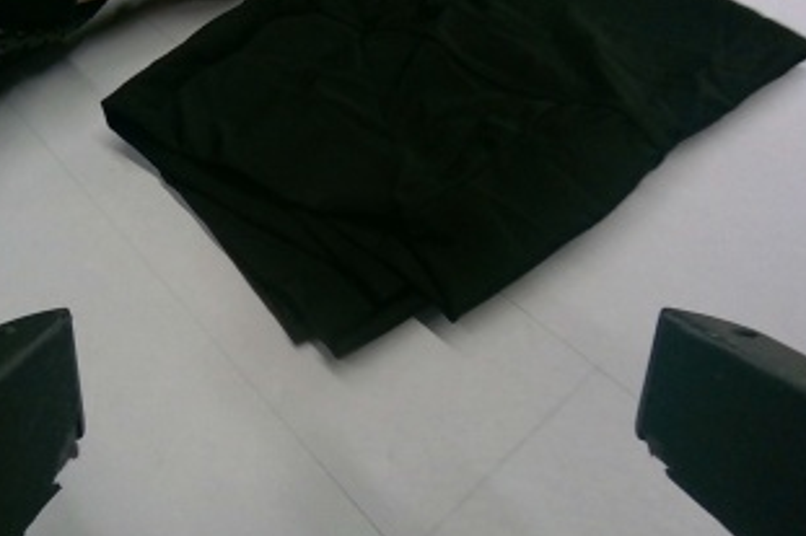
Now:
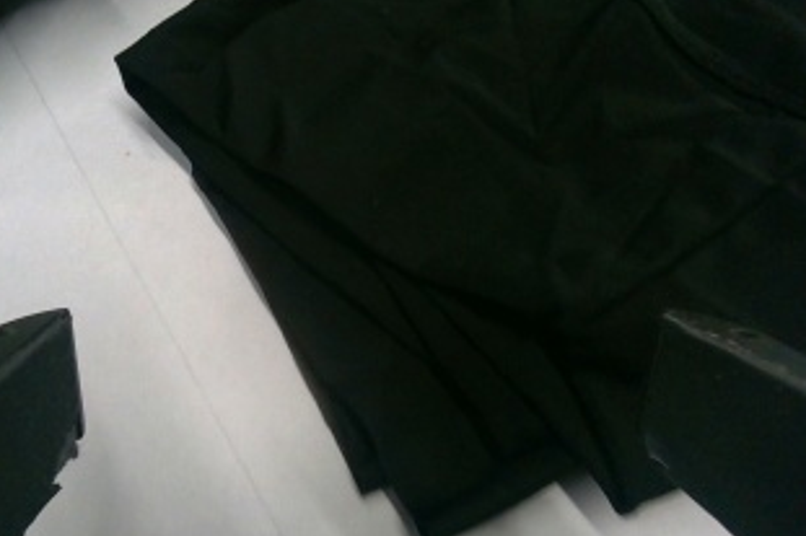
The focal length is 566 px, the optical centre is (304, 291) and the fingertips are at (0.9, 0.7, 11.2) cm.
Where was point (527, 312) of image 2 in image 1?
[383, 215]
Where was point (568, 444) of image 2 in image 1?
[416, 287]
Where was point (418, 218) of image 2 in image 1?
[314, 178]
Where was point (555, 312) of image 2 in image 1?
[398, 209]
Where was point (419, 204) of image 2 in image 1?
[314, 170]
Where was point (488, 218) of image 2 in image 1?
[358, 172]
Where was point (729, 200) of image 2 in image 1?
[498, 144]
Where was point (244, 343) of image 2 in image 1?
[208, 271]
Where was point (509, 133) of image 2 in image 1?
[367, 125]
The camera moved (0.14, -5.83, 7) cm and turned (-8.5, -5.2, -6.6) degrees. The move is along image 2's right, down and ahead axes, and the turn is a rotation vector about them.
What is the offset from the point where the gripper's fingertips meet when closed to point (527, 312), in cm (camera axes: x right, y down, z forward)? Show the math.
Match in image 1: (383, 215)
Lens distortion: small
Without the rotation = (383, 215) rotated by (8.5, 5.2, 6.6) degrees = (453, 138)
Disparity in y = 138 - 312 = -174 px
Pixels from centre = 138 - 291 = -153 px
Depth = (focal length · move down - pixels from centre · move ahead) / disparity = (566 · (-5.83) - (-153) · 7) / (-174) = (-3299.78 - (-1071)) / (-174) = -2228.78 / (-174) = 12.8 cm
Right of the camera = (x - centre x) · depth / focal length = (527 - 304) · 12.8 / 566 = 5.0 cm
Down from the camera = (y - centre y) · depth / focal length = (312 - 291) · 12.8 / 566 = 0.5 cm
From the fingertips = (right, down, depth) - fingertips = (5.0, 0.5, 12.8) - (0.9, 0.7, 11.2) = (4.1, -0.2, 1.6) cm
If I closed now, would that point be between the fingertips? no
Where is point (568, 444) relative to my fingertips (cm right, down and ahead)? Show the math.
Match in image 1: (416, 287)
Lens distortion: small
Without the rotation = (416, 287) rotated by (8.5, 5.2, 6.6) degrees = (477, 218)
Disparity in y = 218 - 444 = -226 px
Pixels from centre = 218 - 291 = -73 px
Depth = (focal length · move down - pixels from centre · move ahead) / disparity = (566 · (-5.83) - (-73) · 7) / (-226) = (-3299.78 - (-511)) / (-226) = -2788.78 / (-226) = 12.3 cm
Right of the camera = (x - centre x) · depth / focal length = (568 - 304) · 12.3 / 566 = 5.7 cm
Down from the camera = (y - centre y) · depth / focal length = (444 - 291) · 12.3 / 566 = 3.3 cm
From the fingertips = (right, down, depth) - fingertips = (5.7, 3.3, 12.3) - (0.9, 0.7, 11.2) = (4.8, 2.6, 1.1) cm
If I closed now, would that point be between the fingertips? no
